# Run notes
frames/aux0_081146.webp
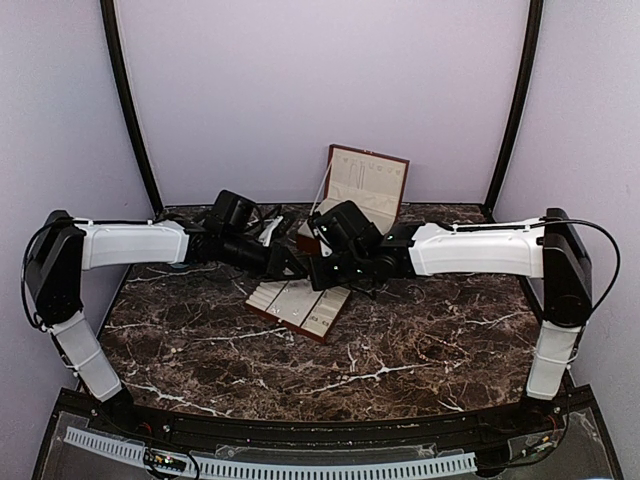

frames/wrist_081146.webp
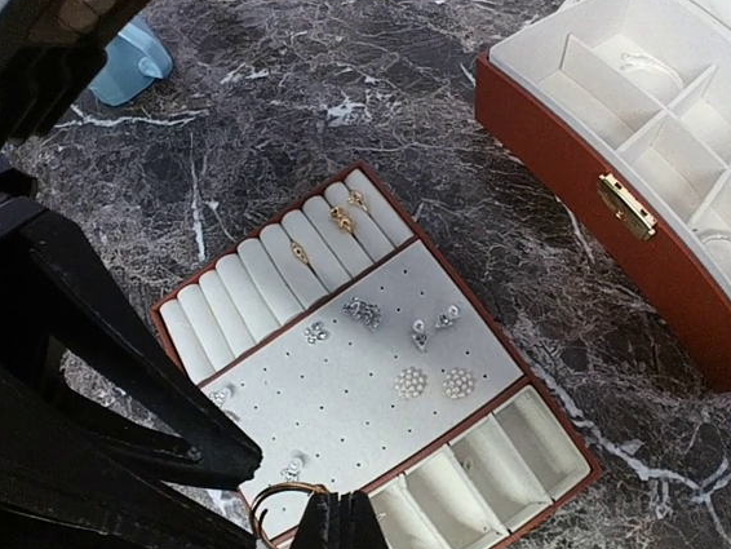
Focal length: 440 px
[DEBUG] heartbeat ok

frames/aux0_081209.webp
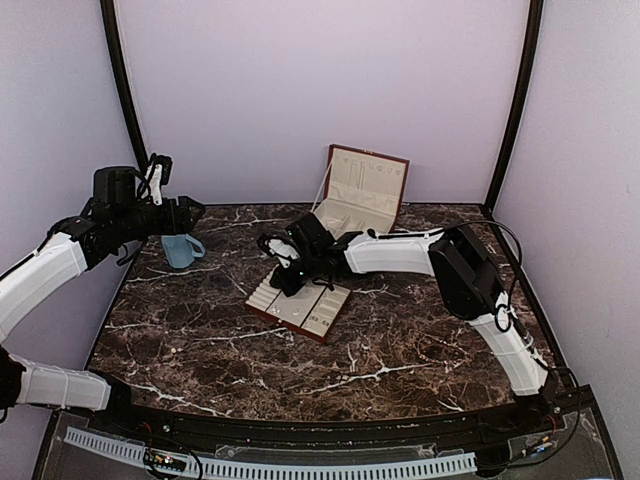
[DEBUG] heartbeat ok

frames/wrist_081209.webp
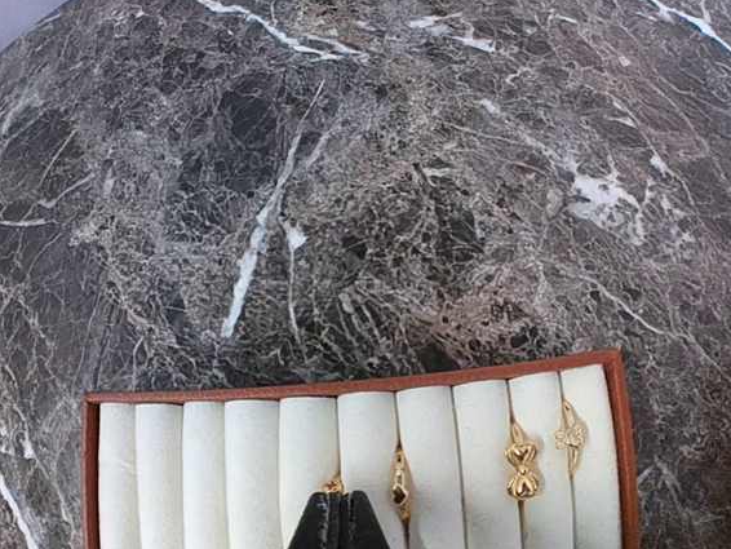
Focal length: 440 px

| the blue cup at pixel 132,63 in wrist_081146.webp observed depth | 12.9 in |
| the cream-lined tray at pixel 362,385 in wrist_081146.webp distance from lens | 8.2 in |
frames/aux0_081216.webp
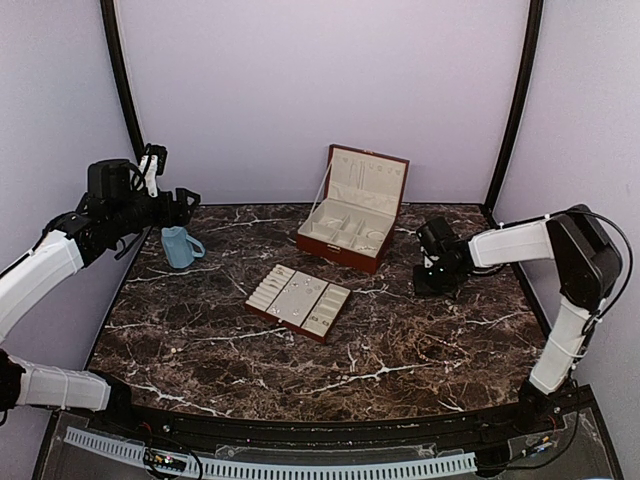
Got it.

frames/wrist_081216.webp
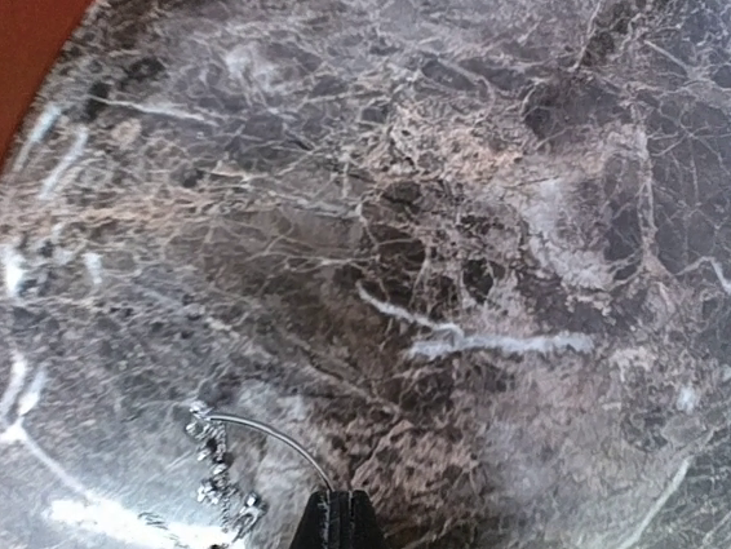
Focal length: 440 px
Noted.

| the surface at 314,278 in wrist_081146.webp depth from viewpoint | 9.2 in |
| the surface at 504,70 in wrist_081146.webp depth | 8.6 in |
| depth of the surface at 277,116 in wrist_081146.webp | 12.2 in |
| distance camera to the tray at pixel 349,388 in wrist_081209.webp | 4.2 in |
